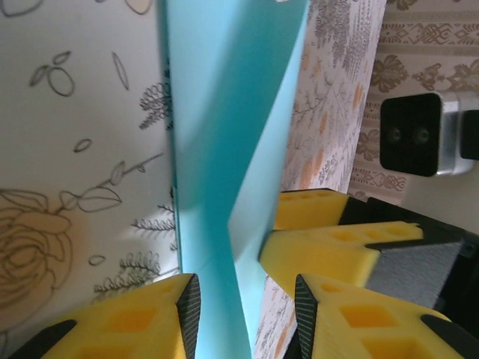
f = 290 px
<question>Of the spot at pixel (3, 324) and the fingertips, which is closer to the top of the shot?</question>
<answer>The fingertips are nearer the top of the shot than the spot at pixel (3, 324).</answer>
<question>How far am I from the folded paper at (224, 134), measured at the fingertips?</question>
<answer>Around 2.1 in, I'd say.</answer>
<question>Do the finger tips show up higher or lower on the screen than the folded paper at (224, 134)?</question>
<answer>In the frame, the finger tips appear lower than the folded paper at (224, 134).</answer>
